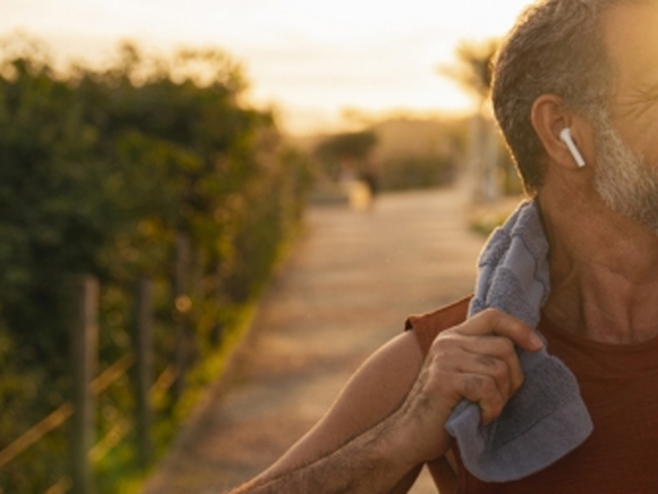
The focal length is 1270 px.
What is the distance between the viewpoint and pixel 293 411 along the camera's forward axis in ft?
33.5

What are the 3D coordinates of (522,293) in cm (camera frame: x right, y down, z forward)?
(32, 8, 212)

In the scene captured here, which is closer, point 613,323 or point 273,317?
point 613,323

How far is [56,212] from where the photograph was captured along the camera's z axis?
8061mm

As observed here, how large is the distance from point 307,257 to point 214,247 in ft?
42.6

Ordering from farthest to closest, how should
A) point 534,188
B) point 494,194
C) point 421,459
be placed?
point 494,194
point 534,188
point 421,459

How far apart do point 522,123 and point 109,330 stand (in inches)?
265

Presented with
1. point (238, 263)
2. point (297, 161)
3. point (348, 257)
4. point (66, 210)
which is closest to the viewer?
point (66, 210)

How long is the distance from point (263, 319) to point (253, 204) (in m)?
2.00

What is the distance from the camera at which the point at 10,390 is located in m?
6.40

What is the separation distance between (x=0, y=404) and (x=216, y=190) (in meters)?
6.45

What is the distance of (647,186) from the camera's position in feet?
7.22

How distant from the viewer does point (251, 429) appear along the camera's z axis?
9.72 metres

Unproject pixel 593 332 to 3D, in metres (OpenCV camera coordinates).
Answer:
(0.48, 0.16, 2.30)

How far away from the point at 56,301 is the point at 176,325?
10.2ft

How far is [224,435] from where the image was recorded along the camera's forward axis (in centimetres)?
965

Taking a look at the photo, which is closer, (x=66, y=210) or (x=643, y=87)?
(x=643, y=87)

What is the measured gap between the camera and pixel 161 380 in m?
10.5

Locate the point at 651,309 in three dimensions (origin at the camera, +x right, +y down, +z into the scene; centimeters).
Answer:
(60, 12, 232)

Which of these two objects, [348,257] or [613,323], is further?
[348,257]

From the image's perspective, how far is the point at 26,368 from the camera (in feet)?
24.2

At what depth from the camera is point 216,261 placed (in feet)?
45.2

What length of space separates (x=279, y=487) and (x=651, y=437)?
24.7 inches
